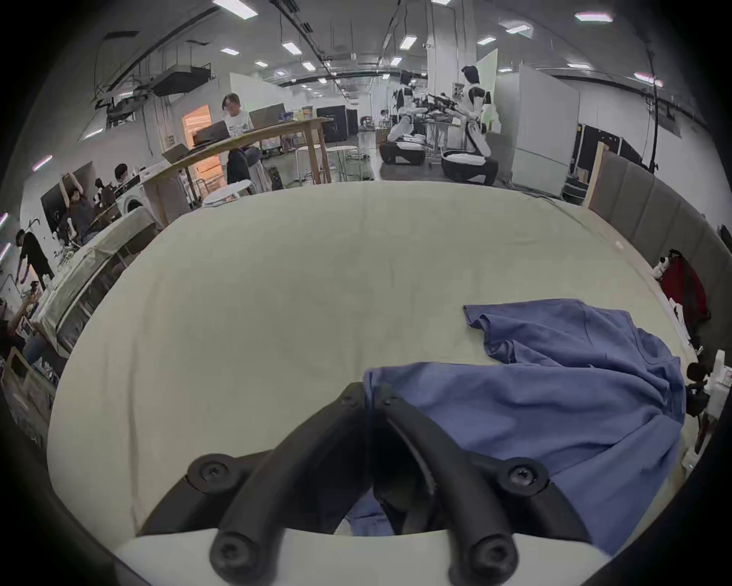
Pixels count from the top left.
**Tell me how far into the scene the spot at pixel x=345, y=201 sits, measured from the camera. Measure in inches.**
I'd say 22.4in.

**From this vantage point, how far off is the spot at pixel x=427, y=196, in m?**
0.585m from the camera.

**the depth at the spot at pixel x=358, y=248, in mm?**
About 387mm from the camera.

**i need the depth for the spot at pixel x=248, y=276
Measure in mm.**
Around 344mm.

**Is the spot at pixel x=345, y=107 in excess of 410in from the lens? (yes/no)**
no

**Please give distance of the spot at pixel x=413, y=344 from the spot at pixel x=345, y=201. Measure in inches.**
Estimated: 18.5in.

